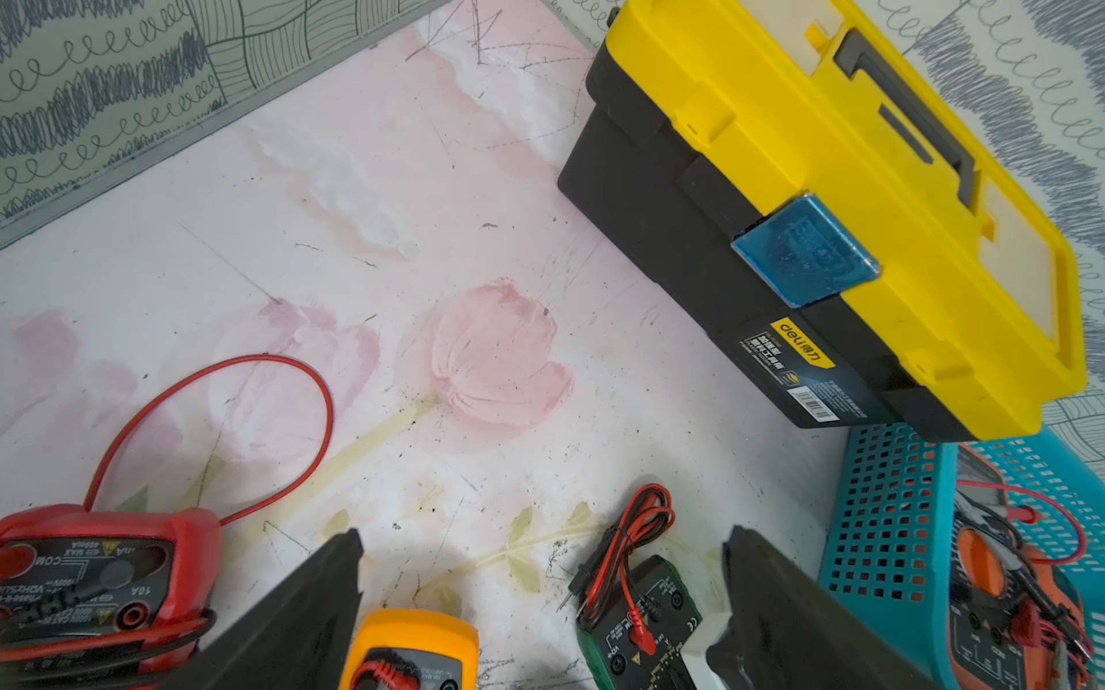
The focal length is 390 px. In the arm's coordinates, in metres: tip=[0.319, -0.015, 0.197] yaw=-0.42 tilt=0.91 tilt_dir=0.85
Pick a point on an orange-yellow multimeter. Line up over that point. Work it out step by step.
Orange-yellow multimeter: at (416, 650)
Where the gripper would land: (445, 524)
Error right in the image ~ -0.014 m
Error up in the image ~ -0.051 m
Image right, in the arm's axes = (cos(yaw), sin(yaw)) = (cos(-0.42), sin(-0.42)) = (0.913, -0.408)
Image up, in the arm's axes = (-sin(yaw), cos(yaw)) = (0.408, 0.913)
Move = error right * image right + error up * image up = -0.014 * (0.913, -0.408) + (-0.051) * (0.408, 0.913) = (-0.034, -0.041) m
Target = tip + move = (0.319, -0.015) + (-0.034, -0.041) = (0.285, -0.056) m
Distance to move = sqrt((-0.034)**2 + (-0.041)**2) = 0.053 m
Lined up already (within 0.02 m)? 0.053 >= 0.02, so no
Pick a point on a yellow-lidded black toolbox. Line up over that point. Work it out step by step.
Yellow-lidded black toolbox: at (777, 168)
Where the gripper would land: (445, 524)
Error right in the image ~ 0.148 m
Error up in the image ~ 0.179 m
Image right, in the arm's axes = (cos(yaw), sin(yaw)) = (cos(-0.42), sin(-0.42)) = (0.913, -0.408)
Image up, in the arm's axes = (-sin(yaw), cos(yaw)) = (0.408, 0.913)
Move = error right * image right + error up * image up = 0.148 * (0.913, -0.408) + 0.179 * (0.408, 0.913) = (0.208, 0.103) m
Target = tip + move = (0.319, -0.015) + (0.208, 0.103) = (0.527, 0.088) m
Distance to move = sqrt(0.208**2 + 0.103**2) = 0.232 m
Lined up already (within 0.02 m)? 0.232 >= 0.02, so no
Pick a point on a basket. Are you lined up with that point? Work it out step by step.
Basket: at (888, 549)
Where the gripper would land: (445, 524)
Error right in the image ~ 0.320 m
Error up in the image ~ -0.019 m
Image right, in the arm's axes = (cos(yaw), sin(yaw)) = (cos(-0.42), sin(-0.42)) = (0.913, -0.408)
Image up, in the arm's axes = (-sin(yaw), cos(yaw)) = (0.408, 0.913)
Move = error right * image right + error up * image up = 0.320 * (0.913, -0.408) + (-0.019) * (0.408, 0.913) = (0.284, -0.148) m
Target = tip + move = (0.319, -0.015) + (0.284, -0.148) = (0.603, -0.163) m
Distance to move = sqrt(0.284**2 + (-0.148)**2) = 0.320 m
Lined up (within 0.02 m)? 0.320 >= 0.02, so no
